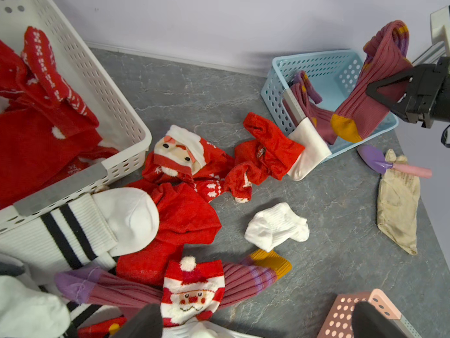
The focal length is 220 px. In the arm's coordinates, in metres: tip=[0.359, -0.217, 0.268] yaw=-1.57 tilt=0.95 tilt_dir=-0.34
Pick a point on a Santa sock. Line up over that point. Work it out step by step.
Santa sock: pixel (192, 281)
Where the gripper would land: (182, 301)
Gap right in the image ≈ 0.012 m
Gap up in the image ≈ 0.022 m
Image right, in the arm's axes = (cos(yaw), sin(yaw)) = (cos(-1.57), sin(-1.57)) = (0.001, -1.000)
Image up, in the arm's axes = (-sin(yaw), cos(yaw)) = (1.000, 0.001)
Move = gap right · image right + gap up · image up = 0.012 · (0.001, -1.000) + 0.022 · (1.000, 0.001) = (0.022, -0.012) m
Goal = tip + move = (0.359, -0.217) + (0.022, -0.012) = (0.381, -0.229) m
Length of the move = √(0.022² + (-0.012)²) = 0.025 m
Lined up before moving (within 0.02 m)? 0.025 ≥ 0.02, so no
